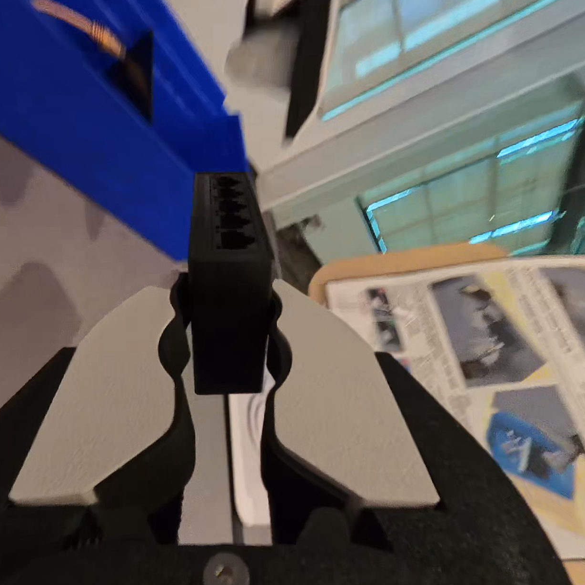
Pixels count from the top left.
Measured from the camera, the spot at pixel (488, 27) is 3192 millimetres away.
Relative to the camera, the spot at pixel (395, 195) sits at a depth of 4634 millimetres.
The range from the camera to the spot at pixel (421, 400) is 85 millimetres.
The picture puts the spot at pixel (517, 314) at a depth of 449 millimetres.
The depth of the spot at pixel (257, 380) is 127 millimetres.
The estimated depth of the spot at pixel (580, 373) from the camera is 421 millimetres.
